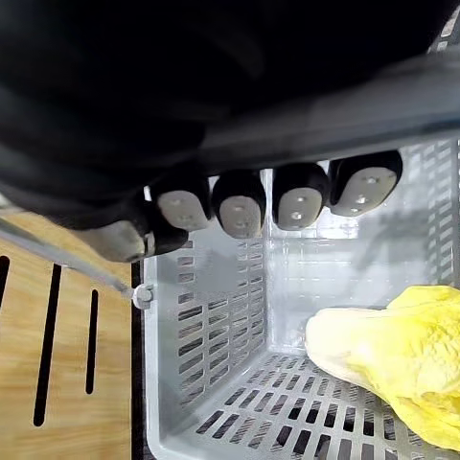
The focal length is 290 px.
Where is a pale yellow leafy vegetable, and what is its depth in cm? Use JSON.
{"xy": [416, 356], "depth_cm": 21.9}
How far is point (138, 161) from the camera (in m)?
0.063
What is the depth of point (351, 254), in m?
0.336
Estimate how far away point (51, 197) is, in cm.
6.4
